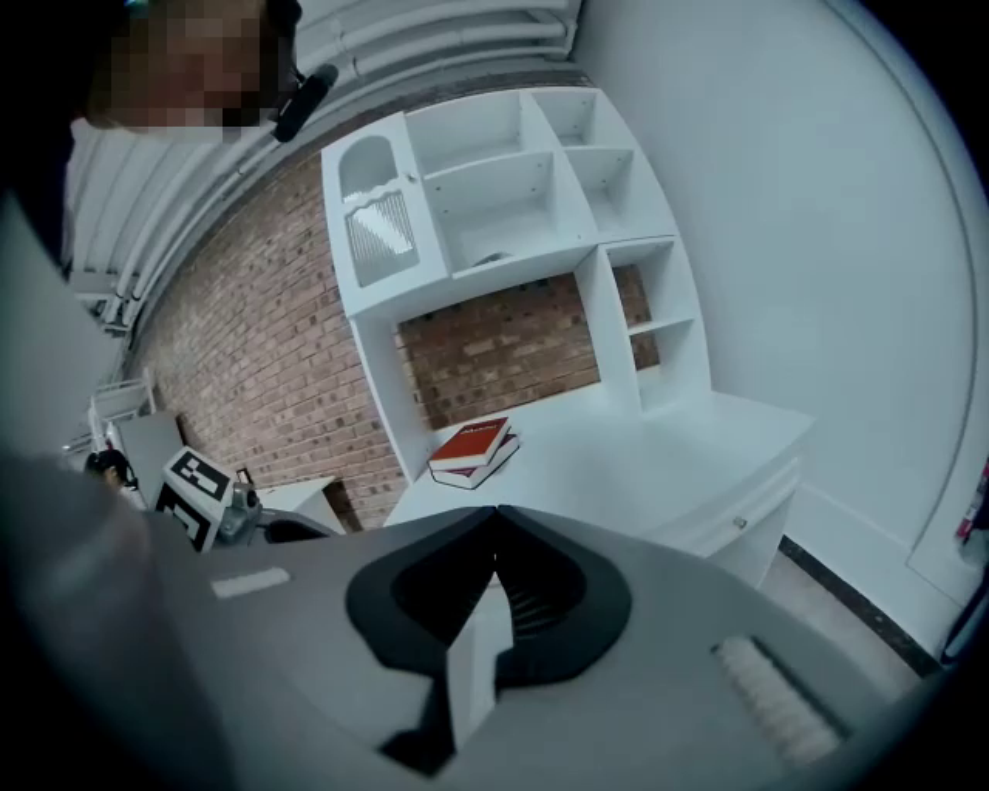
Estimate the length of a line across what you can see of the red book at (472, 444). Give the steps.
Real span ~ 18.9 cm
Edges: (434, 453), (501, 439)
Span in the image = sqrt((501 - 434)**2 + (453 - 439)**2) = 68 px
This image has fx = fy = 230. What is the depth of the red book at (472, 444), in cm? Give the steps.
Distance from the camera = focal length * real span / span in the image = 230 * 18.9 / 68 = 63.9 cm
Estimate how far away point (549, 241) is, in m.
0.750
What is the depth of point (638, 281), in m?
0.833
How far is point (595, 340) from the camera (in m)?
0.777
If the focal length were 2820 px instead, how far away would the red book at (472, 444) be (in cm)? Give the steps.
Distance from the camera = focal length * real span / span in the image = 2820 * 18.9 / 68 = 783.8 cm
